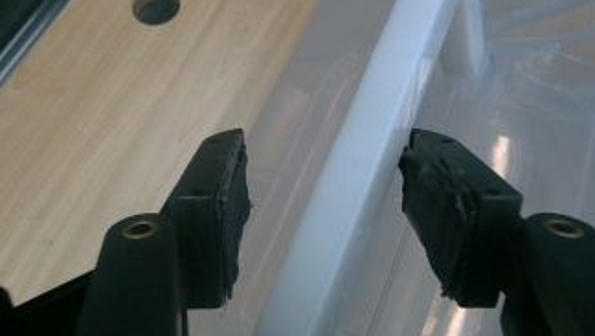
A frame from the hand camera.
Report the depth value at the handle located at (x=368, y=175). Give it in cm. A rough figure will do. -> Approximately 9 centimeters.
Find the distance between the spot at pixel (x=78, y=103) and the camera. Give it in cm. A rough figure will do. -> Close to 37 centimeters.
Length of the straight line joining the handle located at (x=368, y=175) and the spot at pixel (x=179, y=46)? Give it in cm. A rough figure will do. -> roughly 35 centimeters
Give me the range from the camera to the spot at pixel (x=79, y=212). Give it in cm. A rough figure will do. -> Close to 34 centimeters.
Give me the depth of the spot at pixel (x=79, y=123). Give it in cm. A rough figure will do. -> Its depth is about 37 centimeters.
Depth reading at the spot at pixel (x=179, y=46)? Give it in cm. A rough figure will do. -> Estimated at 40 centimeters.
